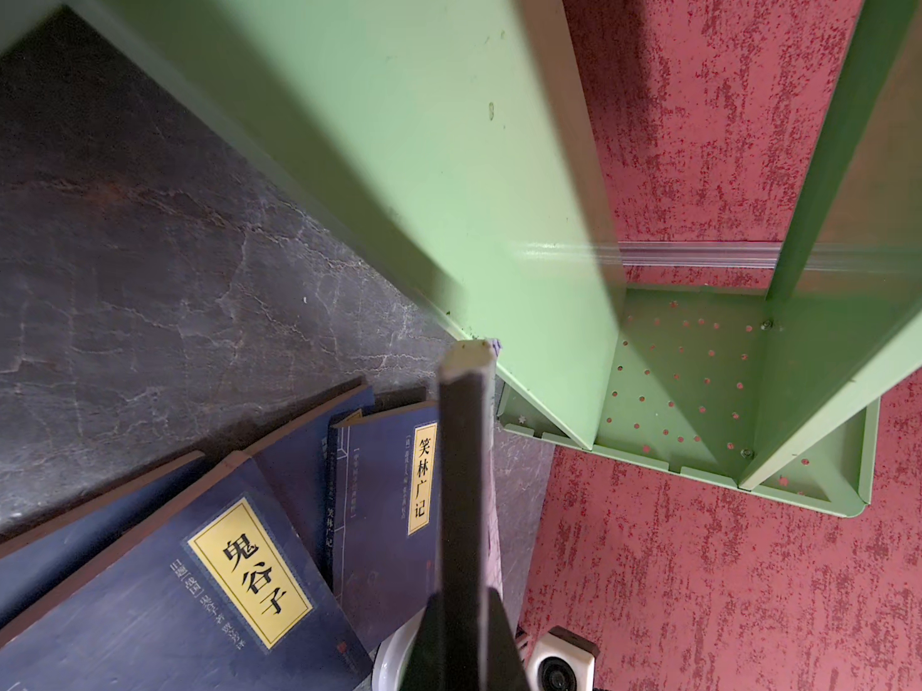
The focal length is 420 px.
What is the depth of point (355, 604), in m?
0.322
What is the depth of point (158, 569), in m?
0.195
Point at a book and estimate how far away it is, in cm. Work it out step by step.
Position in the image: (385, 528)
Edge pixels: (379, 643), (386, 411)
Size in pixels = sqrt((386 - 379)^2 + (643 - 411)^2) = 232 px
True size: about 18.7 cm
Distance = focal length * true size / size in pixels = 420 * 18.7 / 232 = 33.9 cm
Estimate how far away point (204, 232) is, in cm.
21.5
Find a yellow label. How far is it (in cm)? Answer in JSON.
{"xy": [234, 549], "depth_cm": 22.2}
